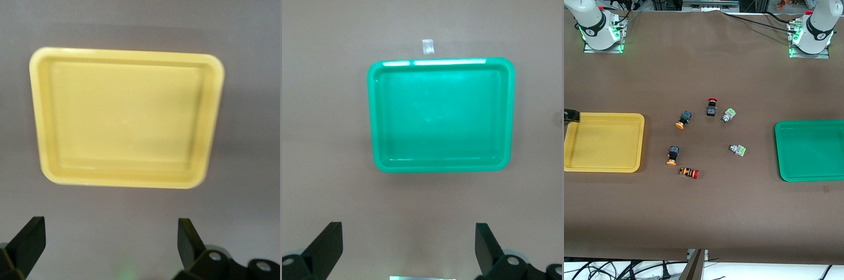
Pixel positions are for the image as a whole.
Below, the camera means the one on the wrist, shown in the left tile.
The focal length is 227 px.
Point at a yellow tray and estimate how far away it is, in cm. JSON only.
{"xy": [126, 116], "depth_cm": 44.2}
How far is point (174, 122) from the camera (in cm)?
44.5
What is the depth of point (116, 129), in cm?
45.2
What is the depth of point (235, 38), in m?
0.39
